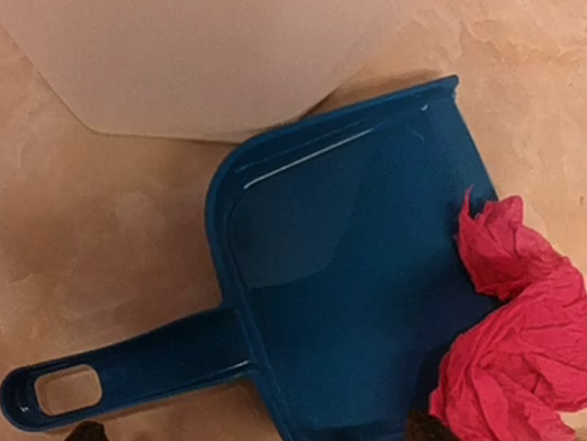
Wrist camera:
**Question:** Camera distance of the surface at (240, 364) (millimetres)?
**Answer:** 151 millimetres, roughly.

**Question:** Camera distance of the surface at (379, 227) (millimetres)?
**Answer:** 187 millimetres, roughly.

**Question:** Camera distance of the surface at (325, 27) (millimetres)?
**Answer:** 115 millimetres, roughly.

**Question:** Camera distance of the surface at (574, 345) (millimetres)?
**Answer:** 160 millimetres, roughly.

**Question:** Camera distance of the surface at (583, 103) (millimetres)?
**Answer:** 226 millimetres, roughly.

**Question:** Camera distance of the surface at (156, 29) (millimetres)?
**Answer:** 105 millimetres, roughly.

